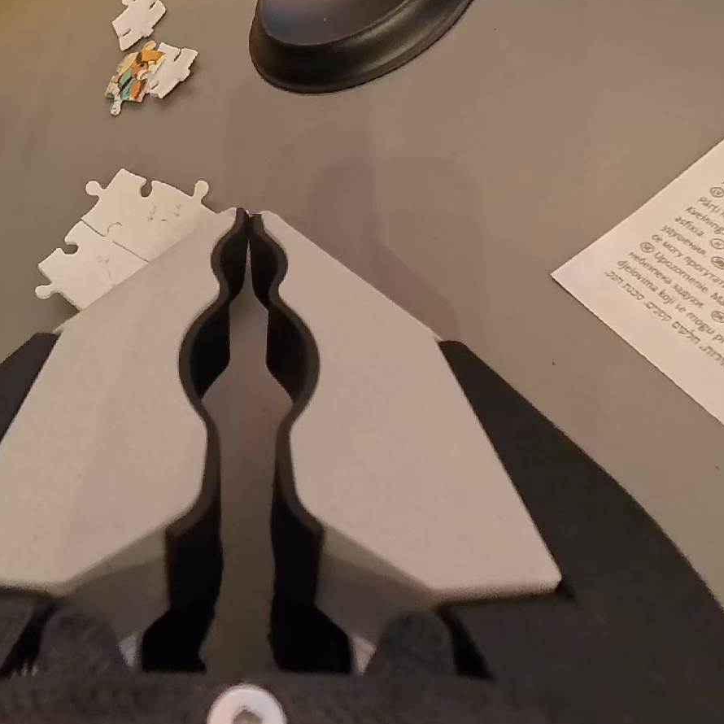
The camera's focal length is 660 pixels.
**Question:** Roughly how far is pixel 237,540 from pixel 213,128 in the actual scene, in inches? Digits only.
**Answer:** 5.9

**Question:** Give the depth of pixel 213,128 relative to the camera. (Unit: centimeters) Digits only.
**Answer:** 23.4

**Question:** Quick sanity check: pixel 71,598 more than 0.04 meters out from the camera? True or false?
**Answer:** True

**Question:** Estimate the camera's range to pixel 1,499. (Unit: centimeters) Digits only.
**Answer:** 6.8

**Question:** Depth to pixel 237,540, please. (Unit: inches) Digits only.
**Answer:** 6.7

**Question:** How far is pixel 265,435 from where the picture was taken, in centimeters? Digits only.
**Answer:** 17.8

